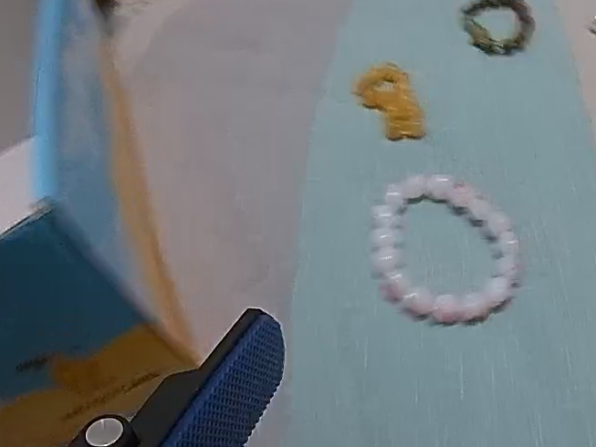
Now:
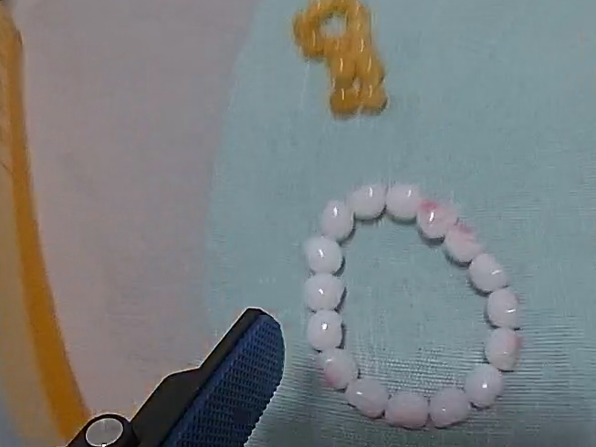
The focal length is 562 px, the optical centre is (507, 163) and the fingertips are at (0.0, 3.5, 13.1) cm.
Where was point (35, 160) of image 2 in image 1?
[150, 168]
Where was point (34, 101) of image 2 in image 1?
[145, 132]
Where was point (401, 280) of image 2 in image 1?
[439, 234]
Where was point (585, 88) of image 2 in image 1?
[560, 120]
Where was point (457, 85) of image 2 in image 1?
[472, 120]
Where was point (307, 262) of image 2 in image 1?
[374, 220]
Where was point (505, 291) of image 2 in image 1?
[511, 235]
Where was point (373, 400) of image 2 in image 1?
[423, 303]
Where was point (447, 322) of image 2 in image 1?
[472, 257]
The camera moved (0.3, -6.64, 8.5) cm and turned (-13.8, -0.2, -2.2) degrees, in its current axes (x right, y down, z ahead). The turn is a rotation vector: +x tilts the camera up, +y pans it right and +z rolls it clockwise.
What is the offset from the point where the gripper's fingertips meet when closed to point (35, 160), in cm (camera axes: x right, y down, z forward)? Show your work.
Same point in image 1: (150, 168)
Lens distortion: large, but it mostly cancels out here
Corrected for the turn = (150, 168) rotated by (13.8, 0.2, 2.2) degrees = (145, 16)
Parallax in y = 16 - 160 = -144 px
Pixels from centre = 16 - 163 = -147 px
Depth = (focal length * move down - pixels from centre * move ahead) / parallax = (562 * (-6.64) - (-147) * 8.5) / (-144) = (-3731.68 - (-1249.5)) / (-144) = -2482.18 / (-144) = 17.2 cm
Right of the camera ~ -19.7 cm
Down from the camera ~ -0.1 cm
Offset = (right, down, depth) - fingertips = (-19.7, -0.1, 17.2) - (0.0, 3.5, 13.1) = (-19.7, -3.6, 4.1) cm
Would closing now pinch that exact spot? no
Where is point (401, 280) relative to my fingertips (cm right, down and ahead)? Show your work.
Same point in image 1: (439, 234)
Lens distortion: small
Corrected for the turn = (439, 234) rotated by (13.8, 0.2, 2.2) degrees = (441, 95)
Parallax in y = 95 - 280 = -185 px
Pixels from centre = 95 - 163 = -68 px
Depth = (focal length * move down - pixels from centre * move ahead) / parallax = (562 * (-6.64) - (-68) * 8.5) / (-185) = (-3731.68 - (-578)) / (-185) = -3153.68 / (-185) = 17.0 cm
Right of the camera = (x - centre x) * depth / focal length = (401 - 507) * 17.0 / 562 = -3.2 cm
Down from the camera = (y - centre y) * depth / focal length = (280 - 163) * 17.0 / 562 = 3.5 cm
Offset = (right, down, depth) - fingertips = (-3.2, 3.5, 17.0) - (0.0, 3.5, 13.1) = (-3.2, 0.0, 3.9) cm
Would closing now pinch that exact spot? no
